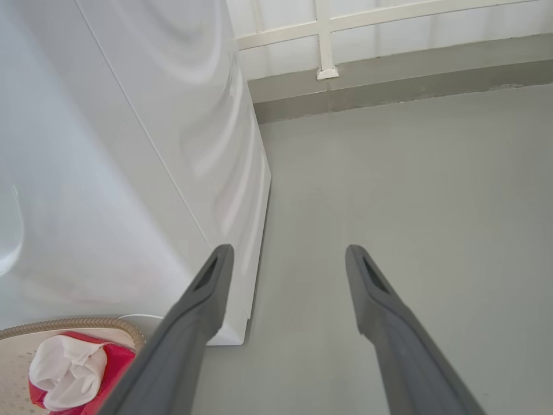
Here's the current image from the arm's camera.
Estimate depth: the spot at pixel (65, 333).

~34.9cm

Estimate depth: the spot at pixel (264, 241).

~56.0cm

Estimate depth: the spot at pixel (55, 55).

~15.2cm

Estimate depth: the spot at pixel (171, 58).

~27.3cm

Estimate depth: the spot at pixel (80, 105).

~16.7cm

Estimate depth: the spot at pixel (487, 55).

~81.3cm

